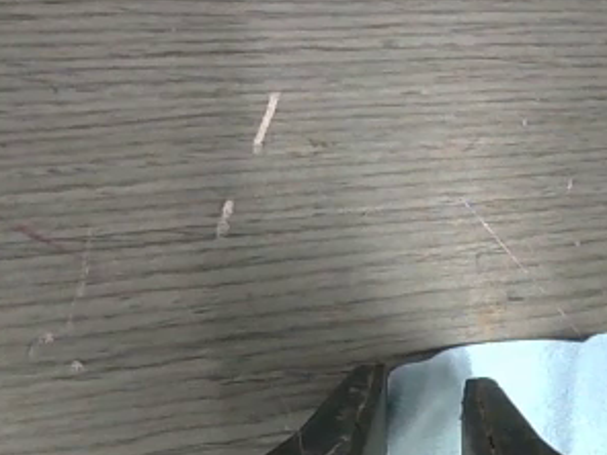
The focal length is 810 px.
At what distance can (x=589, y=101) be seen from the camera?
151 mm

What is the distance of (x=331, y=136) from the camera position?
5.66 inches

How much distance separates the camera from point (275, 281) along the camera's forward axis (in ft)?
0.474

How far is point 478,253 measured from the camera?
0.150m

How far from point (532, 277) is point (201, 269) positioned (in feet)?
0.206

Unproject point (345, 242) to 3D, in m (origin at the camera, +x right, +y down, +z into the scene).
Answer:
(0.008, 0.003, 0.146)

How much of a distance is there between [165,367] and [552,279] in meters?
0.075

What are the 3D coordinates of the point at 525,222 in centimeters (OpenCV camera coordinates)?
(4.3, -0.1, 15.1)

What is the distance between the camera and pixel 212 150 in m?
0.141

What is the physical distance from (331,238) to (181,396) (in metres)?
0.038

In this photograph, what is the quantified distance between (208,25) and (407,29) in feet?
0.112

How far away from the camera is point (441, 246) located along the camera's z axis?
0.149 meters

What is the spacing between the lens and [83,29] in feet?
0.445

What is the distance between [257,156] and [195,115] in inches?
0.47

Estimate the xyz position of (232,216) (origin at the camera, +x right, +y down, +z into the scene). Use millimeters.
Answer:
(-12, -2, 142)

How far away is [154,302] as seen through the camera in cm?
14.1

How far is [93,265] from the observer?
0.456 feet

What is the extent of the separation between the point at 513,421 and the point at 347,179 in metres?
0.054
